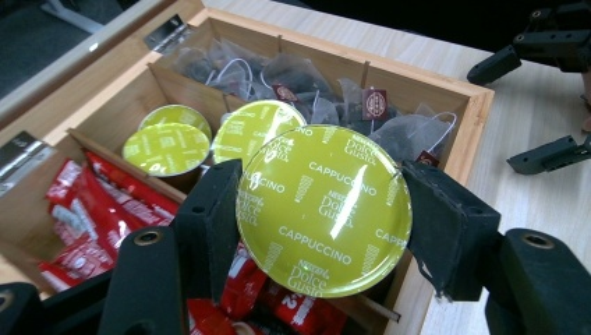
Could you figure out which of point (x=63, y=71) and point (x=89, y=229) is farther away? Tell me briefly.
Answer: Given point (x=63, y=71) and point (x=89, y=229), the farther one from the lens is point (x=63, y=71).
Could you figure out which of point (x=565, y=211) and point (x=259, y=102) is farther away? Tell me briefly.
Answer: Given point (x=565, y=211) and point (x=259, y=102), the farther one from the lens is point (x=565, y=211).
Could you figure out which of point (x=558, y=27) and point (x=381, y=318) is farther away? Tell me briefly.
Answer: Given point (x=558, y=27) and point (x=381, y=318), the farther one from the lens is point (x=558, y=27).
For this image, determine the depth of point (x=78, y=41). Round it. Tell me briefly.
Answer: Relative to the camera, point (x=78, y=41) sits at a depth of 1.45 m.
